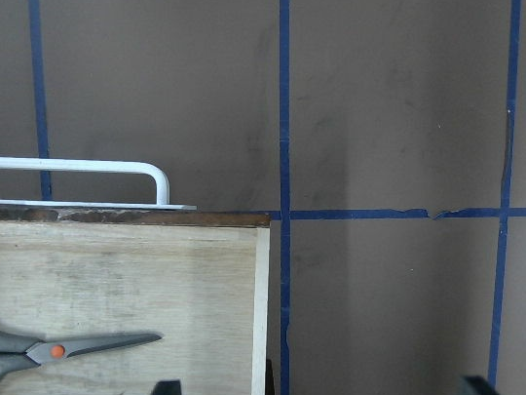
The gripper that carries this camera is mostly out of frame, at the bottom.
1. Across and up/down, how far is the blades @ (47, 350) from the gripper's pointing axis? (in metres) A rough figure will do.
The gripper should go 0.20 metres left and 0.06 metres down.
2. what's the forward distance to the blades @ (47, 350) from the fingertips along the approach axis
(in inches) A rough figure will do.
The blades @ (47, 350) is 7 inches ahead.
